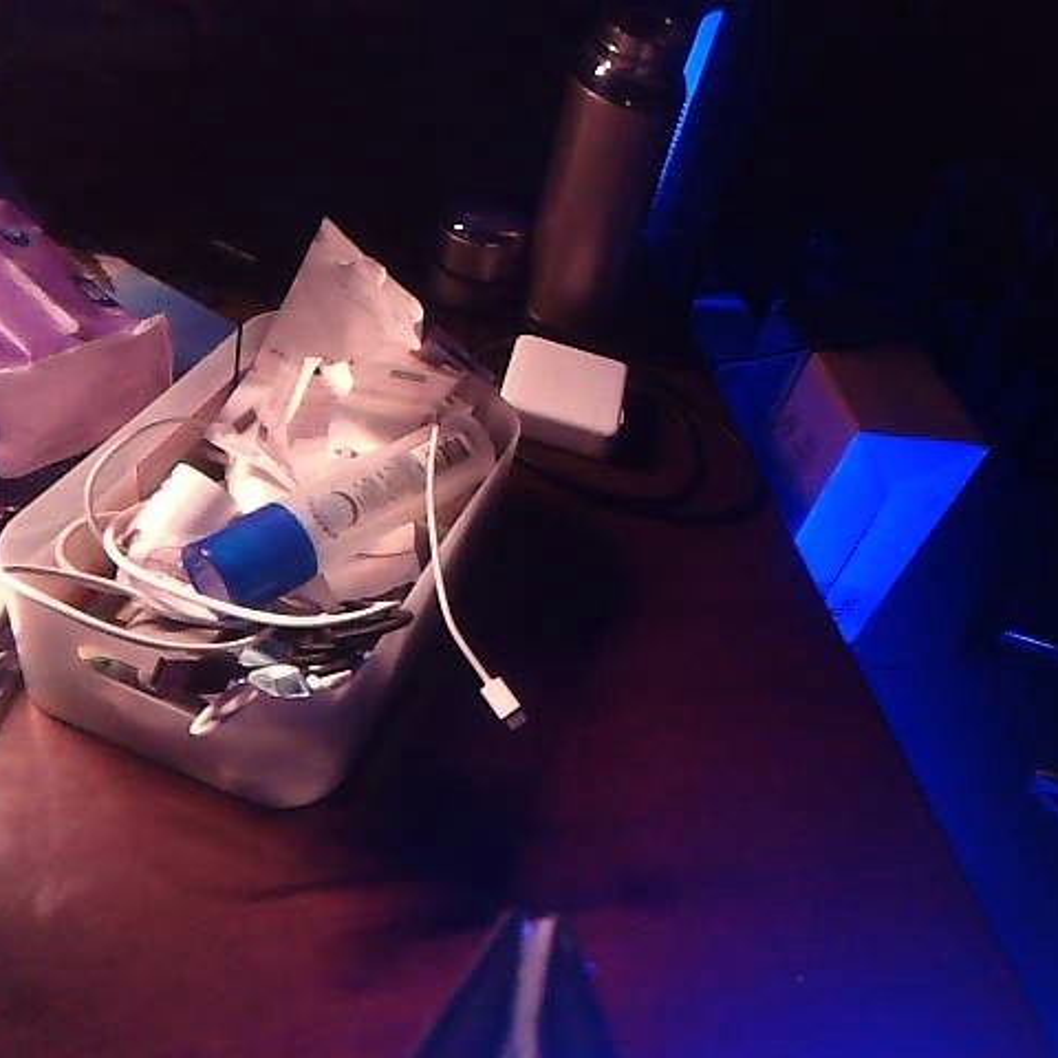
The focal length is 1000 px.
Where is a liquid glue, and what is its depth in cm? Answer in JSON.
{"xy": [276, 545], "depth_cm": 41.2}
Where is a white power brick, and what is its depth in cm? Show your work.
Location: (565, 391)
Opposite edges: (506, 379), (622, 414)
Apparent span = sqrt((622 - 506)^2 + (414 - 379)^2) = 121 px
True span: about 7.7 cm
Depth = focal length * true span / apparent span = 1000 * 7.7 / 121 = 63.6 cm
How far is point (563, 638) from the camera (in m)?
0.54
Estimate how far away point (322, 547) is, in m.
0.43
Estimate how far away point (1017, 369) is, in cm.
197.4
